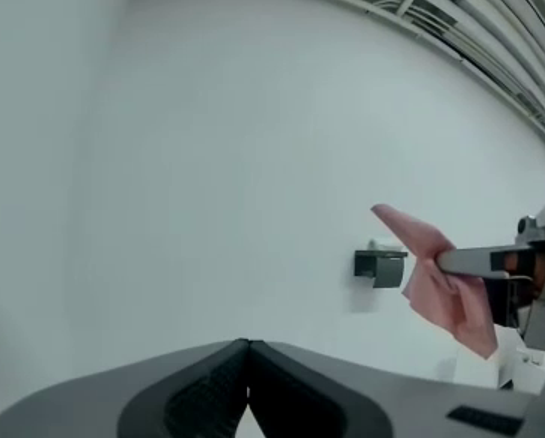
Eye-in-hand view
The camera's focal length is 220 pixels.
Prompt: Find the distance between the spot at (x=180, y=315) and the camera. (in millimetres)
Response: 671mm

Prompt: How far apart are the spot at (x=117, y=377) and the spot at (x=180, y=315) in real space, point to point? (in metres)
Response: 0.709m

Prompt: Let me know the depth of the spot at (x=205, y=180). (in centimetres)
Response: 74.9cm

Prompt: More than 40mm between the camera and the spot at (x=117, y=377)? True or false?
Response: true

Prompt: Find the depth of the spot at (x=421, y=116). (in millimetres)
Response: 1063mm

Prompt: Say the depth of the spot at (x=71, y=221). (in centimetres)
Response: 61.0cm

